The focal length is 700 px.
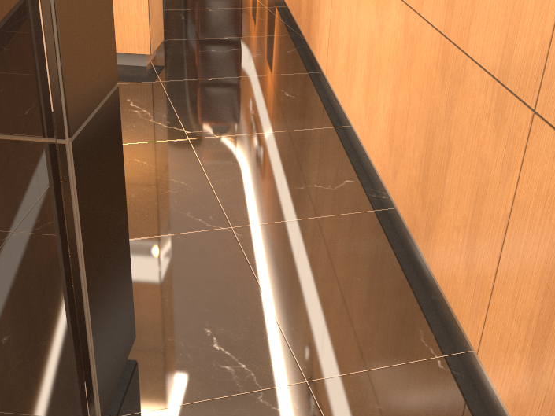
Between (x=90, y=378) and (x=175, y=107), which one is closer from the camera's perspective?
(x=90, y=378)

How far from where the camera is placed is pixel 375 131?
3.43 metres

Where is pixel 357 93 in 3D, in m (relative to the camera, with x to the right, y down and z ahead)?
(0.43, -0.62, 3.78)

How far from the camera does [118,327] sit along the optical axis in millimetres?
2081

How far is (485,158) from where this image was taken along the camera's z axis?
2.15m

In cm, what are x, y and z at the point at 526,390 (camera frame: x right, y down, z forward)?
(68, 50, 191)

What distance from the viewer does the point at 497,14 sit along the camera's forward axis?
80.6 inches

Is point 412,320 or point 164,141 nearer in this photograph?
point 412,320

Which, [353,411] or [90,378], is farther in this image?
[353,411]

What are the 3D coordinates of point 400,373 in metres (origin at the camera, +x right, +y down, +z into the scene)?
(0.40, 0.54, 2.30)

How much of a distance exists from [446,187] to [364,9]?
147 centimetres

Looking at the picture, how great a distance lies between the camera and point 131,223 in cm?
307

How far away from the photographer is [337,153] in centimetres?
382

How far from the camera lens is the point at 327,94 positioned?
15.2 ft

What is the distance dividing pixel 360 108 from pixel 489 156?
1645 millimetres

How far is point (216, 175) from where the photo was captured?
3.52 metres

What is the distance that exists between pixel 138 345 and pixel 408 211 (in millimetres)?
1245

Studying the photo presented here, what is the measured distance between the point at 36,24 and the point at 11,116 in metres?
0.29

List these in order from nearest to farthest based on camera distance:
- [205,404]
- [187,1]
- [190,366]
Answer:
[205,404], [190,366], [187,1]

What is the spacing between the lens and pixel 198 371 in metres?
2.27

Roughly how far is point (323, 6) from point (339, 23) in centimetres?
57

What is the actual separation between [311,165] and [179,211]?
0.83 m

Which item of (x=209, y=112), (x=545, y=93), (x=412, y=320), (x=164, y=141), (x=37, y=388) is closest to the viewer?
(x=37, y=388)
